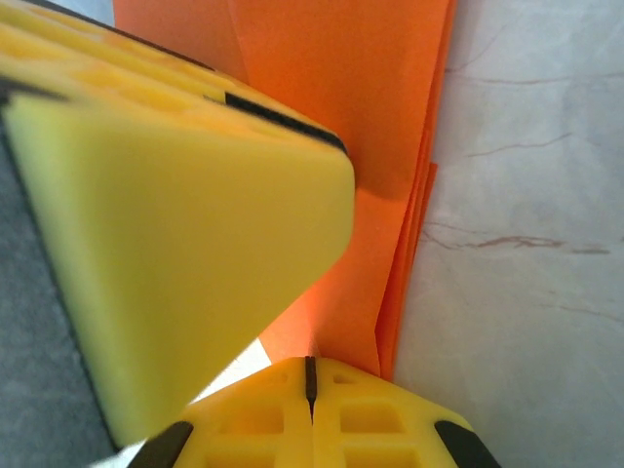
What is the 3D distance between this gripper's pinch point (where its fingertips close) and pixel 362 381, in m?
0.020

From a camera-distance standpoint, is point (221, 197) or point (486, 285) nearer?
point (221, 197)

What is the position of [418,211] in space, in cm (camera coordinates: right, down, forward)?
(1.8, -0.4, 6.4)

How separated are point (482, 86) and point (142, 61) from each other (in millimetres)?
46

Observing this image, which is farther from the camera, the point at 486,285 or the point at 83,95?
the point at 486,285

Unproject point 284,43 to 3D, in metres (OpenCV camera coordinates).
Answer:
(-0.004, -0.036, 0.070)

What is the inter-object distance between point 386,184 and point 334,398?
40 millimetres

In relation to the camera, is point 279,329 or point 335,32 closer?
point 335,32

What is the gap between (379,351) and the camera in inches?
3.00

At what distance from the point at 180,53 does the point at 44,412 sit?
0.084 meters

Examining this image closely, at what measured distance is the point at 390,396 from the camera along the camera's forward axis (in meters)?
0.071

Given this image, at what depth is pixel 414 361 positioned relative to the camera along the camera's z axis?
74 millimetres

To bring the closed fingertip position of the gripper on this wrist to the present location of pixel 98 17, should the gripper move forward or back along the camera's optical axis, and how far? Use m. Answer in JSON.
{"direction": "forward", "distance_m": 0.017}

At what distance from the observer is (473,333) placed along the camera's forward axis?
6.5cm

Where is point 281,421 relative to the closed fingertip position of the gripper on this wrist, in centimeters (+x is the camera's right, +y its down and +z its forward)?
(-0.6, -0.2, -2.5)

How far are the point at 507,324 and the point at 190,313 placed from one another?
0.166 ft

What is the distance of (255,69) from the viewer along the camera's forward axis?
0.251 feet

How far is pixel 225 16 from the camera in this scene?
7.9cm

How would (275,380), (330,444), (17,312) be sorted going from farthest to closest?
(275,380)
(330,444)
(17,312)

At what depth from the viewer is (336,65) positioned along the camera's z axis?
0.212 ft

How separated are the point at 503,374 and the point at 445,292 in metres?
0.016

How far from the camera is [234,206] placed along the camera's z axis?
0.116 feet

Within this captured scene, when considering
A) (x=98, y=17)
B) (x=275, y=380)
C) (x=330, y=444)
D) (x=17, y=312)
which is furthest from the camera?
(x=98, y=17)

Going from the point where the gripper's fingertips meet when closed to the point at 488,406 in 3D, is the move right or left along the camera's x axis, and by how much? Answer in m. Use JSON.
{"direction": "right", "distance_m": 0.031}

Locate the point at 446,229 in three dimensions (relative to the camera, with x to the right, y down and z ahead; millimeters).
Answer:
(23, -1, 63)

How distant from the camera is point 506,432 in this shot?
66mm
